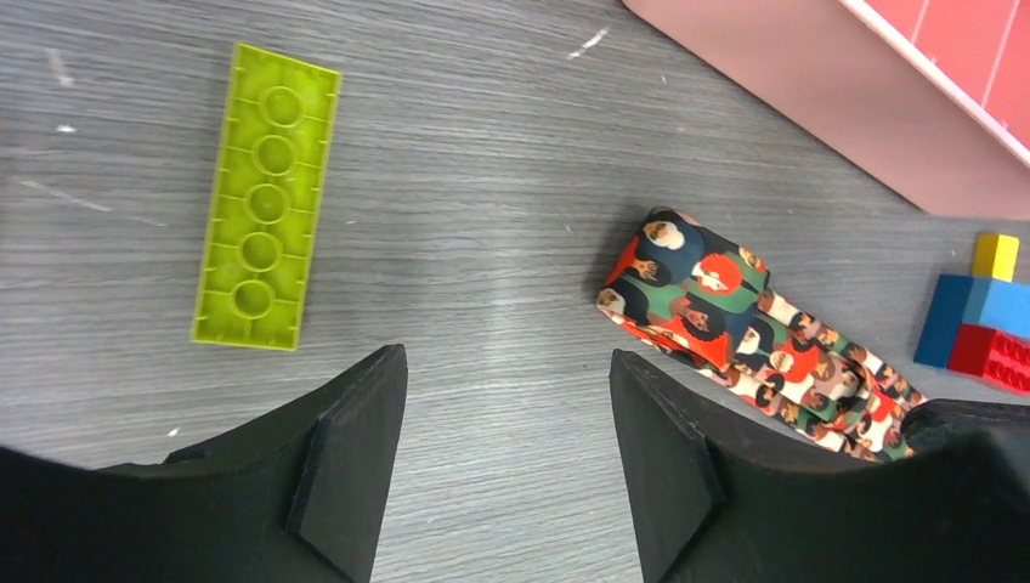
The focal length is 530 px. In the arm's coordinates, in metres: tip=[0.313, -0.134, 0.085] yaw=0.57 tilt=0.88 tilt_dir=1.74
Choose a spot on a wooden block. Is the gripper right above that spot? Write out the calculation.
Wooden block: at (996, 245)
Going straight down, the gripper lands at: (433, 324)
Error right in the image: about 0.394 m
Error up in the image: about 0.033 m
Image right, in the arm's axes = (cos(yaw), sin(yaw)) = (cos(0.57), sin(0.57)) = (0.842, 0.540)
Image up, in the arm's axes = (-sin(yaw), cos(yaw)) = (-0.540, 0.842)
Move = error right * image right + error up * image up = 0.394 * (0.842, 0.540) + 0.033 * (-0.540, 0.842) = (0.314, 0.241) m
New position = tip + move = (0.313, -0.134) + (0.314, 0.241) = (0.627, 0.107) m
Distance to move = sqrt(0.314^2 + 0.241^2) = 0.396 m
Lined up (within 0.02 m)? 0.396 >= 0.02, so no
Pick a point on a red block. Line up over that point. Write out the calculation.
Red block: at (992, 352)
Going straight down, the gripper lands at: (433, 324)
Error right in the image: about 0.342 m
Error up in the image: about -0.034 m
Image right, in the arm's axes = (cos(yaw), sin(yaw)) = (cos(0.57), sin(0.57)) = (0.842, 0.540)
Image up, in the arm's axes = (-sin(yaw), cos(yaw)) = (-0.540, 0.842)
Move = error right * image right + error up * image up = 0.342 * (0.842, 0.540) + (-0.034) * (-0.540, 0.842) = (0.306, 0.156) m
New position = tip + move = (0.313, -0.134) + (0.306, 0.156) = (0.619, 0.022) m
Distance to move = sqrt(0.306^2 + 0.156^2) = 0.343 m
Lined up to begin with (within 0.02 m)? 0.343 >= 0.02, so no
